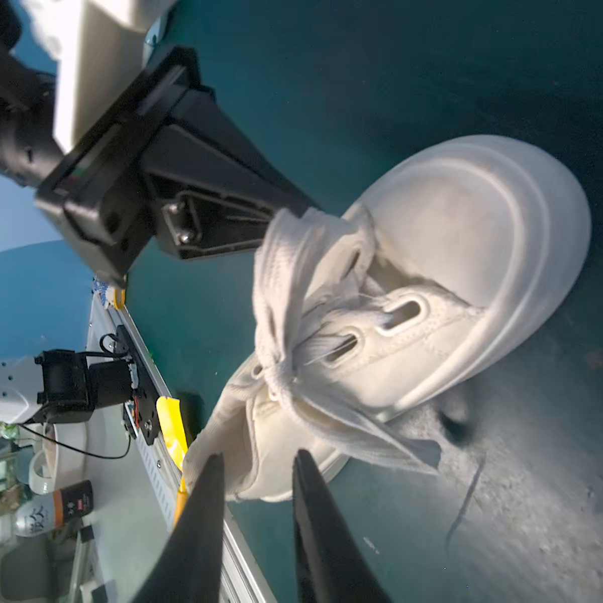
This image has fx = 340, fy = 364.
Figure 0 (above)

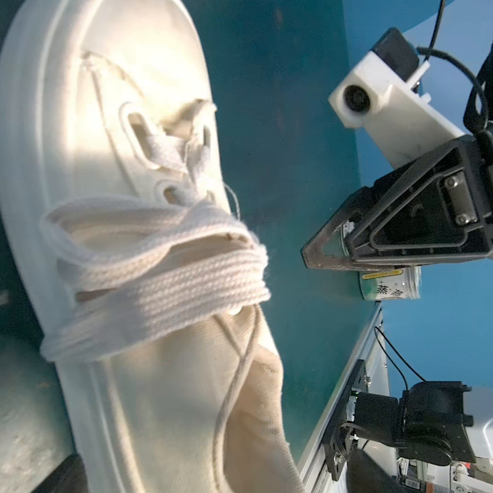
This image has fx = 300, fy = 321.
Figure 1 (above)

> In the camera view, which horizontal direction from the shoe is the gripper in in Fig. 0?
left
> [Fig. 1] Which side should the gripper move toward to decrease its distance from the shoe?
left
